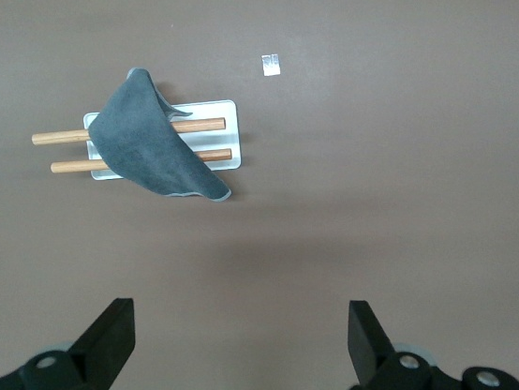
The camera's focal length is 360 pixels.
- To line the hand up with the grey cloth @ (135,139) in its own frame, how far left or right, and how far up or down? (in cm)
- left by 14.7 cm, up by 7.4 cm
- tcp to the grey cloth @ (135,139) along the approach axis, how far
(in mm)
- 277 mm
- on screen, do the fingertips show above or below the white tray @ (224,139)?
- below
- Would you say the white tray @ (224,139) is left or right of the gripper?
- left
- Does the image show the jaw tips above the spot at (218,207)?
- no
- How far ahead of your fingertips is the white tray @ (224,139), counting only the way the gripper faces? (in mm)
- 409 mm
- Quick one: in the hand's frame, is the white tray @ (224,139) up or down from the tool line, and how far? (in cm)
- up by 7.3 cm
